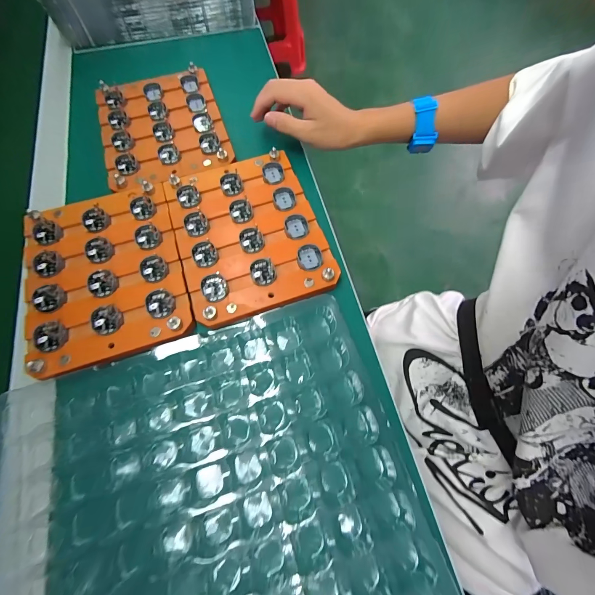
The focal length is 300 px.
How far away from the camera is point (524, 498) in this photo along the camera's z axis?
0.900ft

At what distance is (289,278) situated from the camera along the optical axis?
0.307 m

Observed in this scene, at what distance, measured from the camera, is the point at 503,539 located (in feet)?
1.028

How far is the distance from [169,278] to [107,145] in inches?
8.33

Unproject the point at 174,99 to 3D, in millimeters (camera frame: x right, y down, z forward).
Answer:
(-165, -266, 409)

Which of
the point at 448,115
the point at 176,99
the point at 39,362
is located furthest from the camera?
the point at 176,99

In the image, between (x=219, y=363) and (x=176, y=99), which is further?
(x=176, y=99)

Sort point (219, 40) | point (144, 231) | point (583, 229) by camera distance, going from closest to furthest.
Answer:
point (583, 229) → point (144, 231) → point (219, 40)

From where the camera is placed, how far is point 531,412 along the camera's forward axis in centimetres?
25.2

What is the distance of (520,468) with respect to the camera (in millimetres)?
270

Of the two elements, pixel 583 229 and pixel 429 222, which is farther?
pixel 429 222

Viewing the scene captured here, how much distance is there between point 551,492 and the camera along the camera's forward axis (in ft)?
0.876

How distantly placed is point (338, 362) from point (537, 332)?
16.2cm

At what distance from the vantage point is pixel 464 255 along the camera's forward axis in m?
1.123

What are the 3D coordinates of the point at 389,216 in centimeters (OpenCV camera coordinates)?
(35.7, -31.3, 117.6)

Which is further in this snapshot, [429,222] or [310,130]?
[429,222]

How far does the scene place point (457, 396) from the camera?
0.364 metres

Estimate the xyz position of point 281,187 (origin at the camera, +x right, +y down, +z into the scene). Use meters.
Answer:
(-0.019, -0.125, 0.348)

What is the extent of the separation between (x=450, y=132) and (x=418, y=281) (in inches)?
32.92

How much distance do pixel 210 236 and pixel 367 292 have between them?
35.37 inches

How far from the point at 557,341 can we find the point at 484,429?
175 millimetres

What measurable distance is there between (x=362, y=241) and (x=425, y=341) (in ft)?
2.758

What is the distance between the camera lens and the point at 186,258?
317 millimetres
